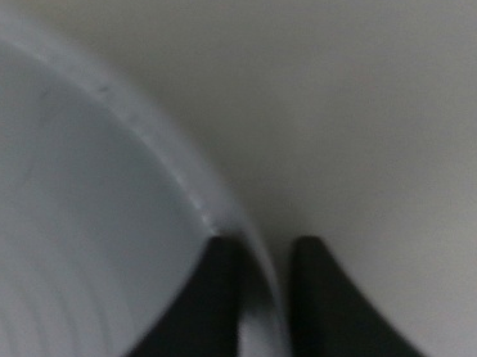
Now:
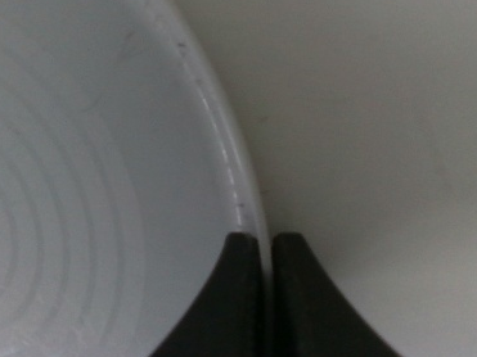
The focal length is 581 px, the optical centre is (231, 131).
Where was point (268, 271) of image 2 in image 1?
moved
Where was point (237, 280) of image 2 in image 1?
on the gripper
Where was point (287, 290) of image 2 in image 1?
on the gripper
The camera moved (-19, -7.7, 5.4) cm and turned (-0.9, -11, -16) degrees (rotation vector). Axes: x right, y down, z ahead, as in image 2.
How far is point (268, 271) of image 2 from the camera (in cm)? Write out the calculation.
Same point in image 1: it moved, so can't triangulate
Depth by eye ≈ 12.1 cm
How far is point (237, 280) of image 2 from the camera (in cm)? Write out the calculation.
Same point in image 1: it moves with the camera, so can't triangulate
Depth by eye ≈ 9.7 cm
